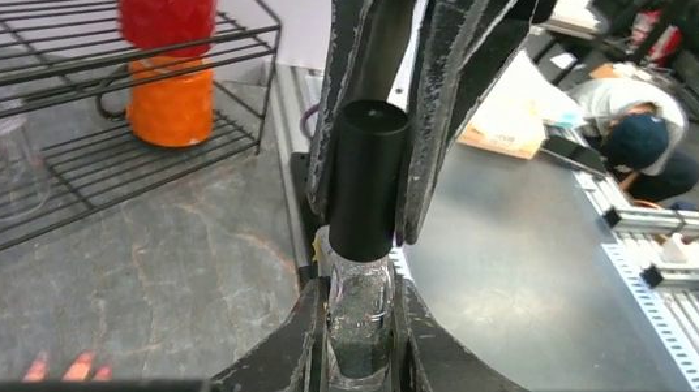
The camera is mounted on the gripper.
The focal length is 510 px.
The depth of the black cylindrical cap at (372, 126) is 102mm.
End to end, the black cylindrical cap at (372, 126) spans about 37mm.
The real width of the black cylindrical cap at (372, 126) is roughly 14mm.
